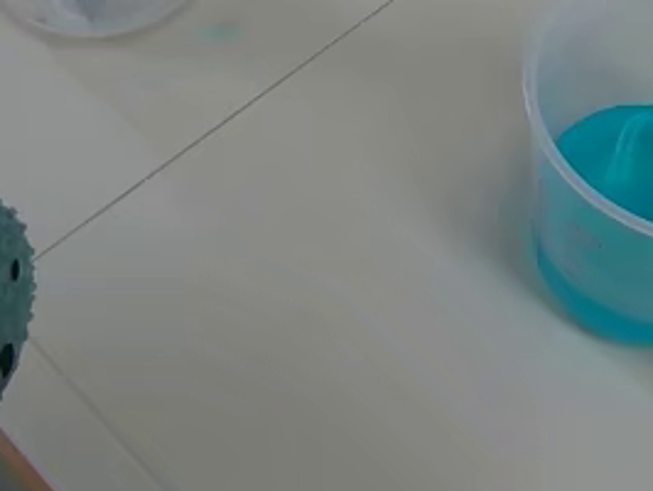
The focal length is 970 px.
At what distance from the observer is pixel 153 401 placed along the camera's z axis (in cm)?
29.8

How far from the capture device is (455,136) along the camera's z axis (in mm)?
331

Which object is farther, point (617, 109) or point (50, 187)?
point (50, 187)

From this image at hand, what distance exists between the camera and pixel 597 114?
29.0 centimetres

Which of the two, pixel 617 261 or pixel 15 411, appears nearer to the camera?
pixel 617 261

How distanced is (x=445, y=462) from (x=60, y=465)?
10.9cm

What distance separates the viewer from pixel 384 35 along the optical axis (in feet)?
1.17

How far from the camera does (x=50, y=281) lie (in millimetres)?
320

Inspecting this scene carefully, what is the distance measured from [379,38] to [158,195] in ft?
0.32

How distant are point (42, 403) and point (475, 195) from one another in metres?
0.15

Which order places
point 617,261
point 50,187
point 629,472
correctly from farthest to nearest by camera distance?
point 50,187 > point 629,472 > point 617,261

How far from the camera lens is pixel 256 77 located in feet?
1.15

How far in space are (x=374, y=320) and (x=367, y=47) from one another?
0.11 meters

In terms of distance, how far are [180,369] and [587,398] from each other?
122 mm

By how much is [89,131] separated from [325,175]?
0.08m

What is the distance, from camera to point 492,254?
30.9 centimetres

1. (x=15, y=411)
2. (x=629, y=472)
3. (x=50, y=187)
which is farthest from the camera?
(x=50, y=187)

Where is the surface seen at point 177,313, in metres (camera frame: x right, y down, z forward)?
(-0.044, 0.020, 0.310)

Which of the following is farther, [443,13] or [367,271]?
[443,13]

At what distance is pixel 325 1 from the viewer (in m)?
0.37

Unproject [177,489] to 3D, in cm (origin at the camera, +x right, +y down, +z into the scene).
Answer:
(-4.0, 6.8, 28.4)

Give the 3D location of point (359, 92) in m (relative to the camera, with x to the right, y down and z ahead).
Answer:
(0.012, -0.054, 0.344)

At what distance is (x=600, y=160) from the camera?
0.970 ft
